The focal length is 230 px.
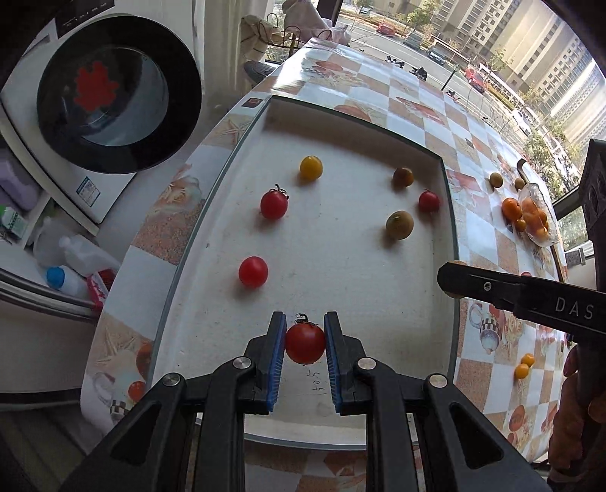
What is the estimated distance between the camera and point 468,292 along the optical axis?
11.5cm

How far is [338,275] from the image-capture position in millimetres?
182

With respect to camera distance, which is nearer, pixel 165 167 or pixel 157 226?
pixel 157 226

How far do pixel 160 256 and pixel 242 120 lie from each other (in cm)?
17.9

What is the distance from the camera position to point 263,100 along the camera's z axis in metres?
0.250

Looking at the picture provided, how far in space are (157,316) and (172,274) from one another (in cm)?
3.5

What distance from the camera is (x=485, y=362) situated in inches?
7.30

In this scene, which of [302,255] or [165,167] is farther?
[165,167]

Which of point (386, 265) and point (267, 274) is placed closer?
point (267, 274)

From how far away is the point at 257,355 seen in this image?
85 millimetres

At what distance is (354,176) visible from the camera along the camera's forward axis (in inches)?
8.80

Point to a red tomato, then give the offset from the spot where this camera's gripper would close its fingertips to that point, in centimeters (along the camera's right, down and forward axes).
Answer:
[305,343], offset (0.0, 0.7, -2.1)

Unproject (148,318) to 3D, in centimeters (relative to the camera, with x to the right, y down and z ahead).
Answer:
(-12.0, 4.6, 14.6)

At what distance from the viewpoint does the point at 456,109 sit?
0.366 metres

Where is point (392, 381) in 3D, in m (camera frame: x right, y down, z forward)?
(0.029, 0.041, 0.066)

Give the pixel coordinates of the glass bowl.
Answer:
[540, 216]

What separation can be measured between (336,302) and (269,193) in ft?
0.323

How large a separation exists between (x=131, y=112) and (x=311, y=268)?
73.3cm

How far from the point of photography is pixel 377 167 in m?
0.236
